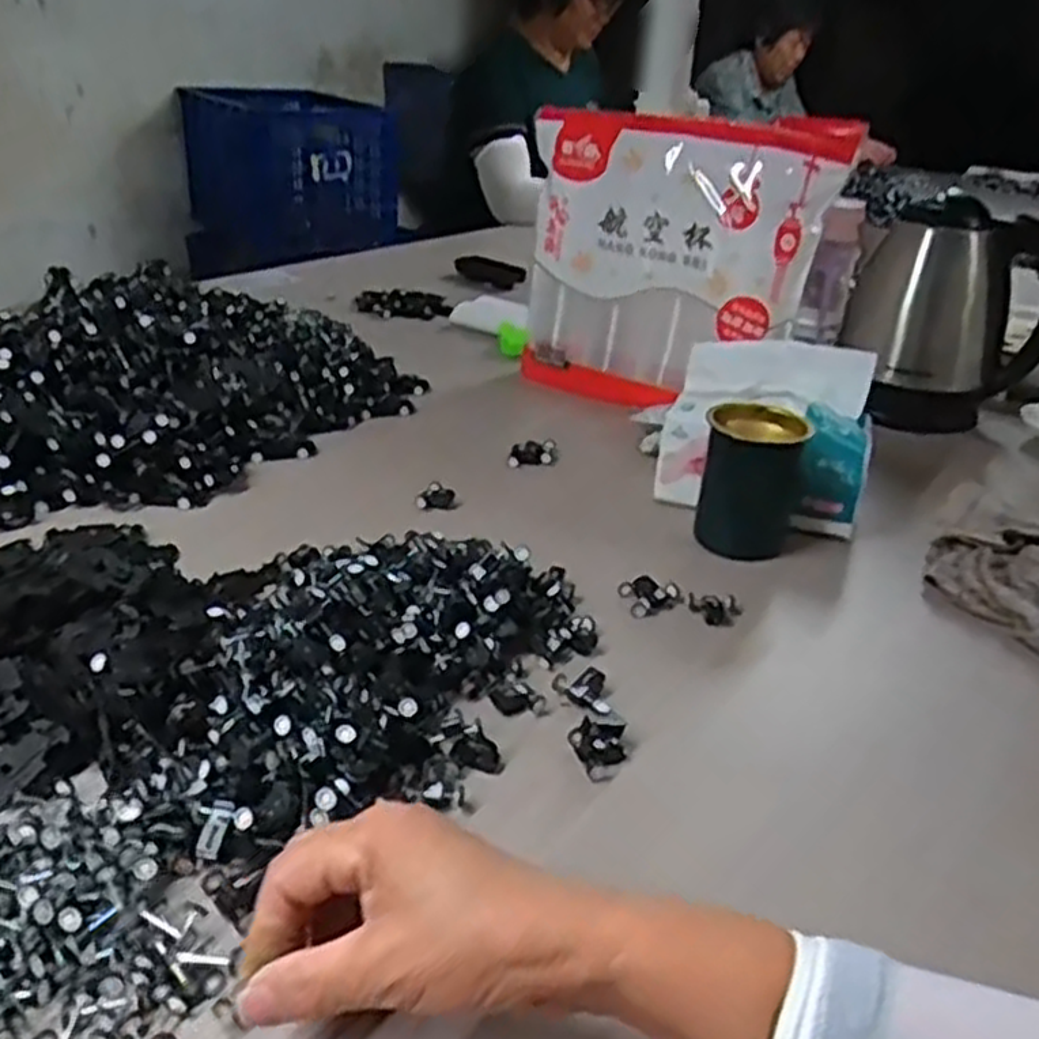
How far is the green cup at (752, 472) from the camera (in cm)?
75.2
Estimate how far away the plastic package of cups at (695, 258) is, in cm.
97.8
